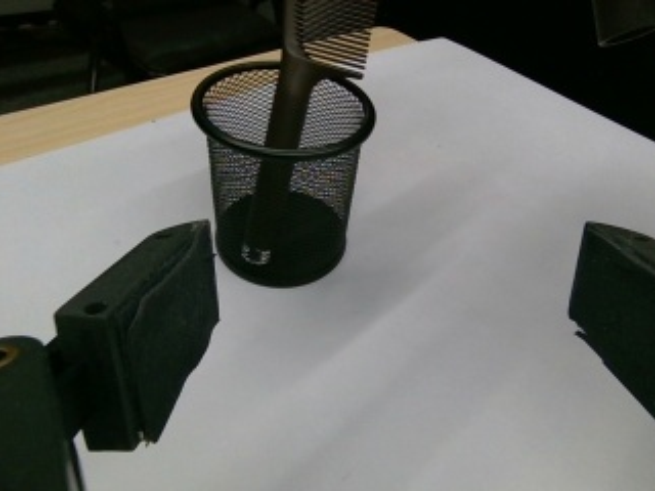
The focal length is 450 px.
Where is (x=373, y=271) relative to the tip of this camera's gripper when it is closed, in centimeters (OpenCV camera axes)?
(1.0, 1.4, 17.3)

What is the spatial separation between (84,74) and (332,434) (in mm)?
1783

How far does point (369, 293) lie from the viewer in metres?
0.27

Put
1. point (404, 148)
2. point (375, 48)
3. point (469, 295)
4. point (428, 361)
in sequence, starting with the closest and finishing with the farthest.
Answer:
point (428, 361) < point (469, 295) < point (404, 148) < point (375, 48)

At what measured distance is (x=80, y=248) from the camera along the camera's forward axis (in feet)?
0.91

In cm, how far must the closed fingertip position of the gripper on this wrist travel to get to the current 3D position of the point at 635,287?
5.0

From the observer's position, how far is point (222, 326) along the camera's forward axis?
248 mm

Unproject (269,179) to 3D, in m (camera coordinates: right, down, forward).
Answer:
(-0.026, -0.031, 0.208)

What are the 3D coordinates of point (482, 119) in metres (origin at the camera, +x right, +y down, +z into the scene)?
(0.155, -0.126, 0.432)

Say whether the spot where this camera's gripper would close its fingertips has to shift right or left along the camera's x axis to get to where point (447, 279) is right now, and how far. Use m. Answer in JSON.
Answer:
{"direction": "right", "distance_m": 0.059}

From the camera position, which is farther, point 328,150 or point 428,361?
point 428,361

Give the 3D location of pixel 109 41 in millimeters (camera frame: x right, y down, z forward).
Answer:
(-422, -398, 902)

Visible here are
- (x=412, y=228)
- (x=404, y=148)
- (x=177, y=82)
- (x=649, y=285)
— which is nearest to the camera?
(x=649, y=285)

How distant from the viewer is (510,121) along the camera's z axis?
43.4 centimetres

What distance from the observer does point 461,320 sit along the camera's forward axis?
26.3 cm

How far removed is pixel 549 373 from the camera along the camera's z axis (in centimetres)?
24.2

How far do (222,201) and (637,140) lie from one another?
441mm

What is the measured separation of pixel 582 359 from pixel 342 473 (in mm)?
156

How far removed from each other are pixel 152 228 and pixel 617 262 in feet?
0.89

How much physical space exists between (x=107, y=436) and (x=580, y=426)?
0.765 feet

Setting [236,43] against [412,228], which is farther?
[236,43]

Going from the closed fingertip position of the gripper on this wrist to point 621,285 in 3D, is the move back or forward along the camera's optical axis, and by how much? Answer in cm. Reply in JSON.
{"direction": "back", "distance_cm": 3.1}

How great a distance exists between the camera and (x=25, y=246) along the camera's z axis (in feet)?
0.90

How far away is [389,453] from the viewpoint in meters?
0.21

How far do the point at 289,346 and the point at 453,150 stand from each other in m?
0.24

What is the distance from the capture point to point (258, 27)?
1041 millimetres

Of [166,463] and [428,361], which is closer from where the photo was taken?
[166,463]
